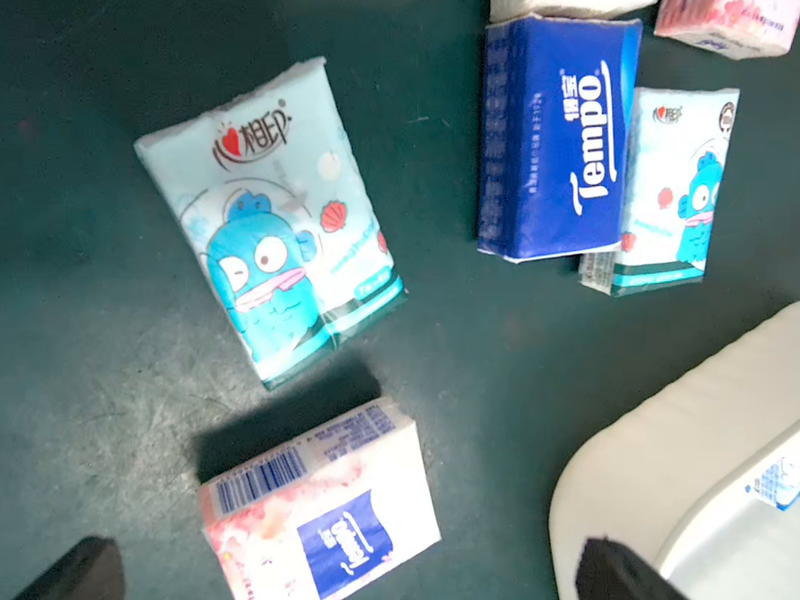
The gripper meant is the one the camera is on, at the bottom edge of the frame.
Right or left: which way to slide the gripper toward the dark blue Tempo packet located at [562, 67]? From what I can see, right.
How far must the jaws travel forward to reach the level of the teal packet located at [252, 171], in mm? 63 mm ahead.
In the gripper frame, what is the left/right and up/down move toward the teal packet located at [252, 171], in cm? It's 2.5 cm left and 5.5 cm up.
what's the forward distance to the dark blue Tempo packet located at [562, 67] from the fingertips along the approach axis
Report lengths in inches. 4.3 in ahead.
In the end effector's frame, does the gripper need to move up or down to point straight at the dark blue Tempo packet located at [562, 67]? The gripper should go up.
